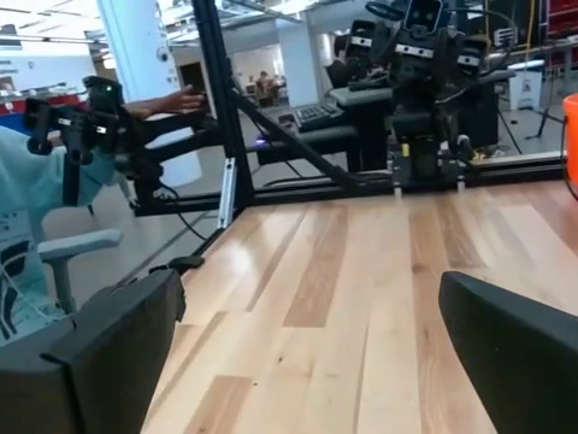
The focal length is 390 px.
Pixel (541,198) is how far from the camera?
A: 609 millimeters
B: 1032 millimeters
A: 609 millimeters
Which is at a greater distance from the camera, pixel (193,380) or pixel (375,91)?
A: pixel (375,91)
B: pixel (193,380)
A: pixel (375,91)
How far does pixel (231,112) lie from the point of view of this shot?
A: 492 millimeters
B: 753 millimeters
B: 753 millimeters
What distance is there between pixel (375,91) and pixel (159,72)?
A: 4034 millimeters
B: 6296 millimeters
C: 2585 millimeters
C: 2585 millimeters
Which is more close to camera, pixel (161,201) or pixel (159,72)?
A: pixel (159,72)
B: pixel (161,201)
B: pixel (161,201)
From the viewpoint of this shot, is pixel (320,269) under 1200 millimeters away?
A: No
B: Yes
B: Yes
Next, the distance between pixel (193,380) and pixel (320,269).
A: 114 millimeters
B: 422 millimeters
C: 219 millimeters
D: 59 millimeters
C: 219 millimeters
